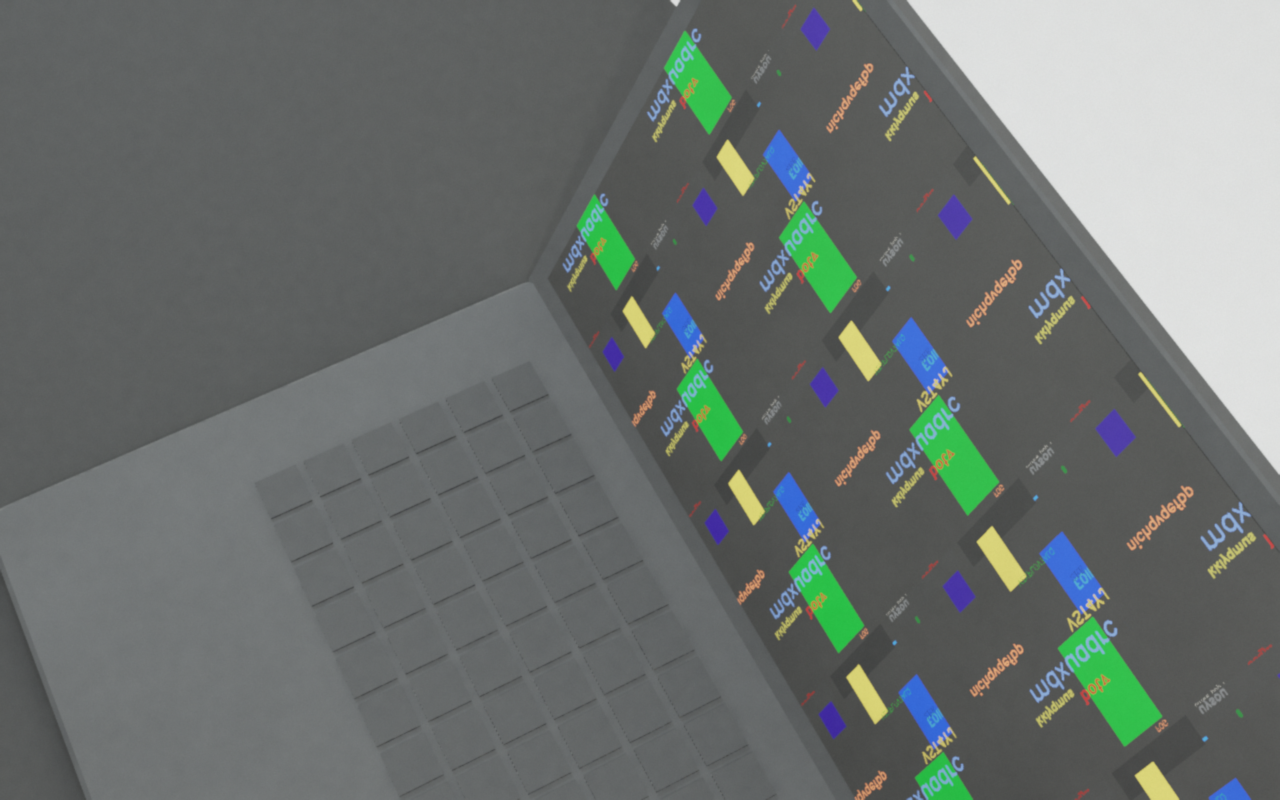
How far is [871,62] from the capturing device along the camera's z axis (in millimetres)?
505

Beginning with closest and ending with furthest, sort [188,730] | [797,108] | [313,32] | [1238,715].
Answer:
[1238,715], [797,108], [188,730], [313,32]

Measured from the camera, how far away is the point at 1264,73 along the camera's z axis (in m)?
1.531

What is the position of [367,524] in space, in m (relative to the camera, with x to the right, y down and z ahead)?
(-0.098, 0.045, 0.613)

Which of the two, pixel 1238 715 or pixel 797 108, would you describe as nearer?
pixel 1238 715

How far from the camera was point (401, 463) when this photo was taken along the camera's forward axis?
0.626 metres

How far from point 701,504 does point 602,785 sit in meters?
0.103

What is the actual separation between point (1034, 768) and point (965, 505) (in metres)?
0.078

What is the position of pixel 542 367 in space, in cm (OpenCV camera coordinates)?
(-3.7, -1.2, 64.6)

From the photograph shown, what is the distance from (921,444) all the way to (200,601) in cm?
26.0

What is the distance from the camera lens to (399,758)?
57.1 cm

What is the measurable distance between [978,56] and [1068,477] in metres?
1.134

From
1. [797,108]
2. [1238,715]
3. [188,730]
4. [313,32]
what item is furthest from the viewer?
[313,32]

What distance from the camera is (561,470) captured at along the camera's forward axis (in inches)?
24.56

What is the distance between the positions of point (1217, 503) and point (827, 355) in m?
0.143

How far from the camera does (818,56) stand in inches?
20.57

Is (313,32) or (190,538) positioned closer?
(190,538)

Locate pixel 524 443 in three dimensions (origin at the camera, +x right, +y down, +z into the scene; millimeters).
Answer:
(-43, 16, 630)

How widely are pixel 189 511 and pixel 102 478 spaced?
36mm

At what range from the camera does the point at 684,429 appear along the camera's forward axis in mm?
601

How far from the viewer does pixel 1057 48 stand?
1.543 meters

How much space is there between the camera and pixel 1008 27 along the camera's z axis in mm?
1555
